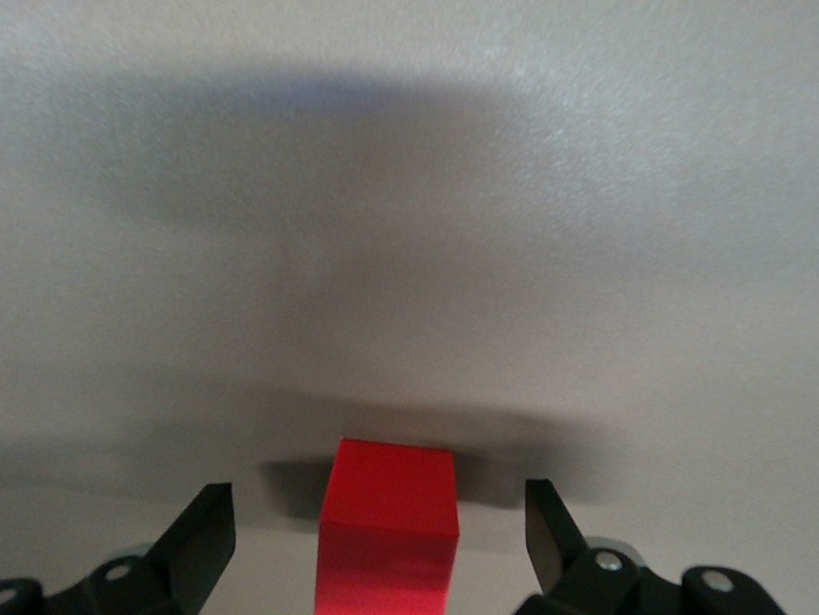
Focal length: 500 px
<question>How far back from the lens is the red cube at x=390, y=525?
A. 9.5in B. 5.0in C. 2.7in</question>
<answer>B</answer>
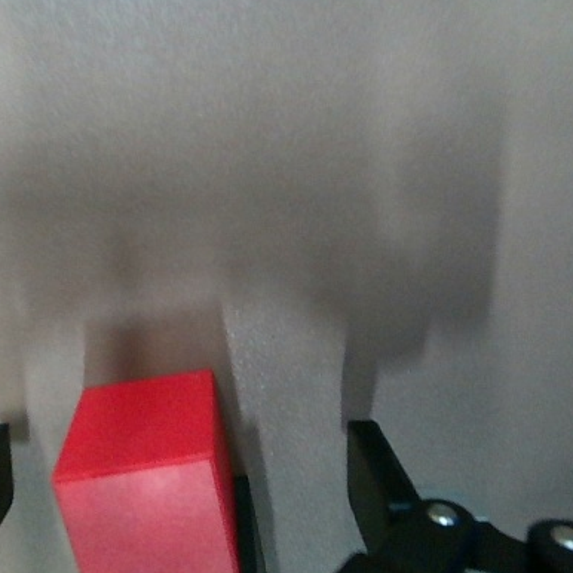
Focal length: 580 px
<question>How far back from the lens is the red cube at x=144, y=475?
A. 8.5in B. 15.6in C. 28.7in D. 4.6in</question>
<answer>D</answer>
